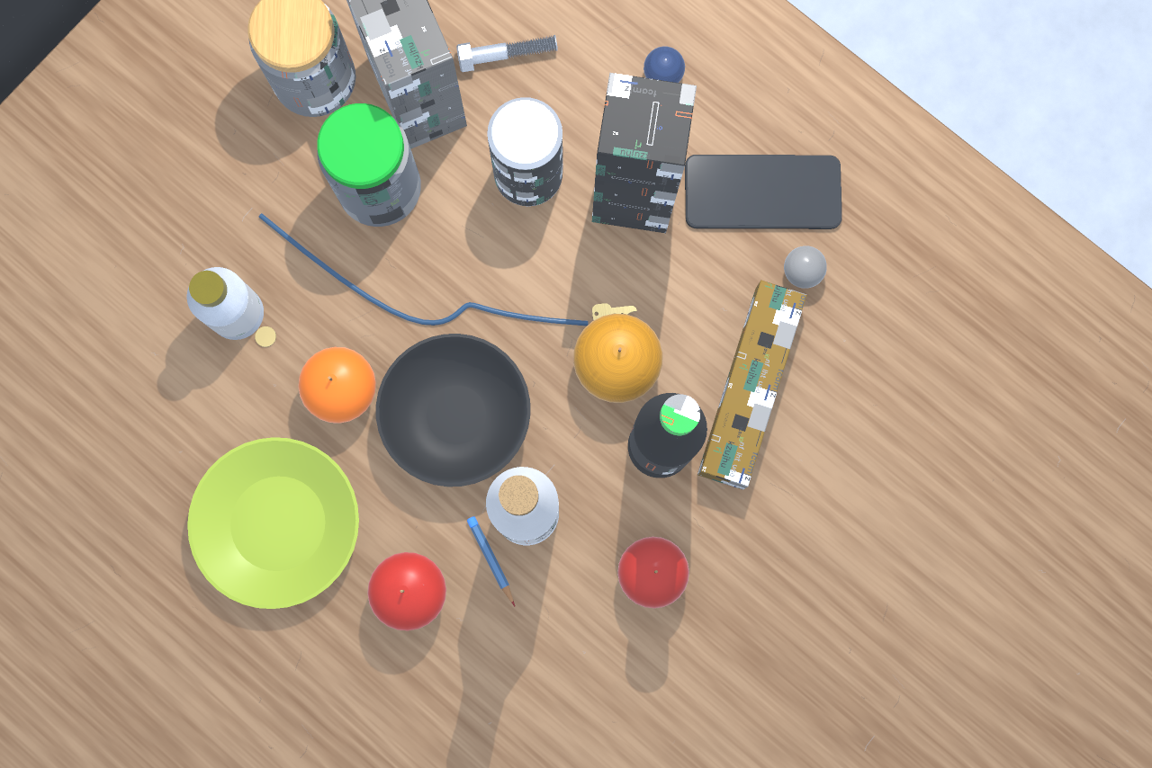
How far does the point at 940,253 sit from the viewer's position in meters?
1.297

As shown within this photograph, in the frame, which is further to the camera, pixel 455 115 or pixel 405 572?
pixel 455 115

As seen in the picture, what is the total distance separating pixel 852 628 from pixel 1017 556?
16.8cm

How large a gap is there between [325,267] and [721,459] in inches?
16.32

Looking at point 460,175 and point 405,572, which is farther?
point 460,175

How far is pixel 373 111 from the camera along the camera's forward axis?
1178mm

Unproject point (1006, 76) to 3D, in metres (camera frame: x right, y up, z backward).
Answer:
(0.676, 0.482, -2.128)

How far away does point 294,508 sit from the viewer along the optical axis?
4.103ft

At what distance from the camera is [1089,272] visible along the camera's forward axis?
1296 millimetres

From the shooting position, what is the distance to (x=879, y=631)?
48.90 inches

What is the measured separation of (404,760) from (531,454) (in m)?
0.299

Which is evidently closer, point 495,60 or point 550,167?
point 550,167

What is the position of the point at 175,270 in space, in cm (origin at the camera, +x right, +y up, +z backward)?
(-38.1, 10.8, -128.8)

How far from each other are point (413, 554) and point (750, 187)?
1.541 feet

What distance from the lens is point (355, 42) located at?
132.5 centimetres

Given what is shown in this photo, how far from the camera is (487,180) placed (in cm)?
130.4

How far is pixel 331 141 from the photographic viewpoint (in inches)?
46.21
